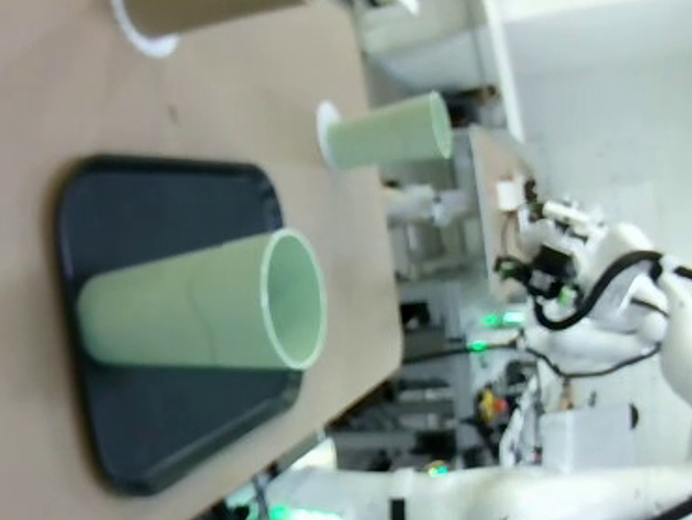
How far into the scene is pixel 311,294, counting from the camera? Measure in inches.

Its depth is about 17.9 in.

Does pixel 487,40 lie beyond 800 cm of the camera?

no

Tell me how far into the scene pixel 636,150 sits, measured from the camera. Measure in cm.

The depth is 434.7 cm.

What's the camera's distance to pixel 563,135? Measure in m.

It's about 4.472 m away.

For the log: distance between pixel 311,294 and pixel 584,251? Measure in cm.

Around 72.2 cm.

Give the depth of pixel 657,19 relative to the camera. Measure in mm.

Pixel 657,19 sits about 3562 mm away.

